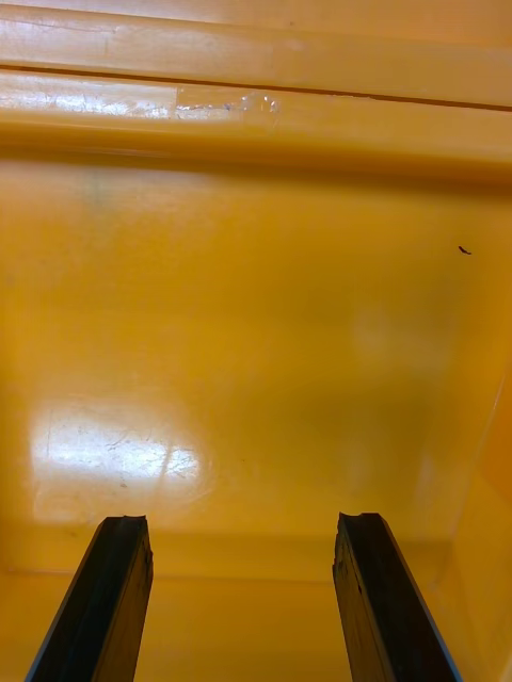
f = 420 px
Tell me the distance from the viewpoint to the spot at pixel (411,377). (in meters) Number only.
0.232
Tell me the distance from the viewpoint to the spot at pixel (273,437). (in meters) Number only.
0.244
Tell me the distance from the viewpoint to the spot at pixel (47,22). (in meters) Number only.
0.121
Tell me the distance from the viewpoint to the spot at pixel (31,99). (in meters) Number only.
0.127
Tell me the distance from the viewpoint to the spot at pixel (452,220). (in meters) Number only.
0.203
Tell me the distance from the viewpoint to the spot at pixel (348,245). (in meters) Number only.
0.206
Now find how far the spot at pixel (31,99) is from the spot at pixel (273,437). (in meters) Number only.
0.196
